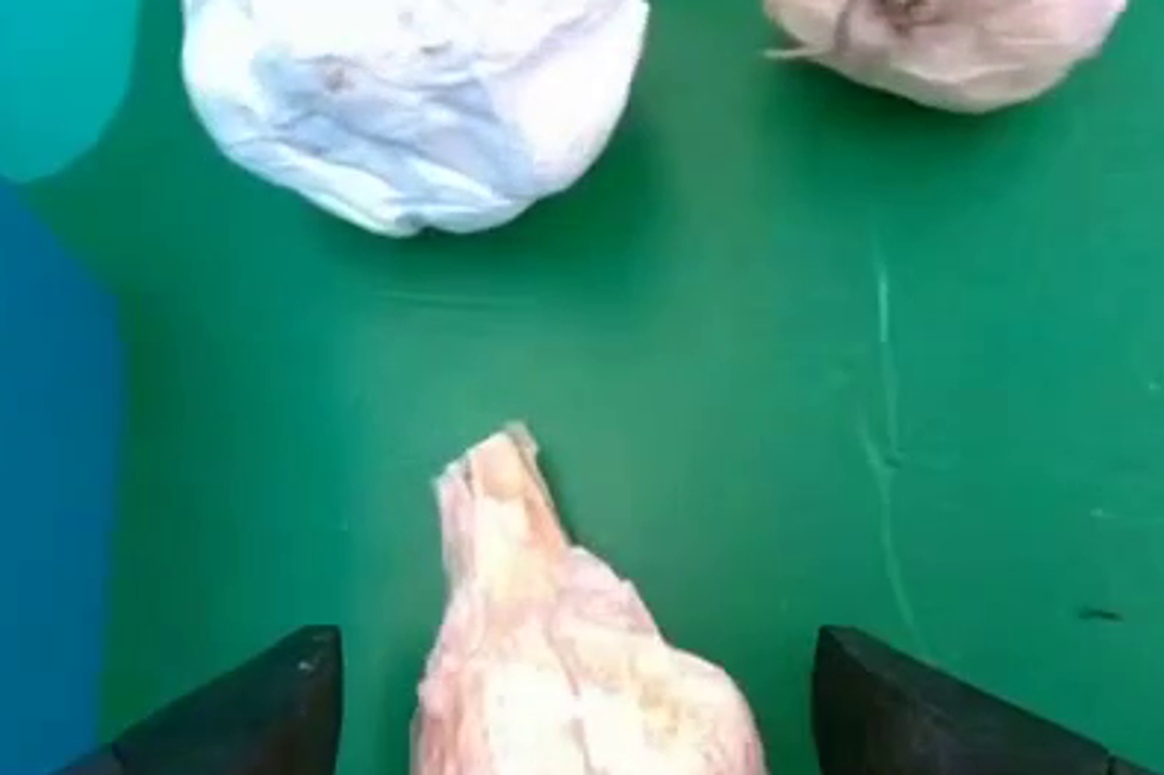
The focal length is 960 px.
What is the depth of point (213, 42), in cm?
11.1
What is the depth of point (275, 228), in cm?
14.0
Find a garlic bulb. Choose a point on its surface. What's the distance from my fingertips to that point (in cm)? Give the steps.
Where the fingertips would meet: at (586, 671), depth ~ 11.0 cm
Garlic bulb: at (965, 36), depth ~ 10.4 cm
Ahead = object depth - fingertip depth = 10.4 - 11.0 = -0.6 cm
Right of the fingertips ~ 4.1 cm
Down from the fingertips ~ -7.0 cm
Straight-line distance = sqrt(ahead**2 + right**2 + down**2) = sqrt((-0.6)**2 + 4.1**2 + (-7.0)**2) = 8.1 cm
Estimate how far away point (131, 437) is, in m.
0.138
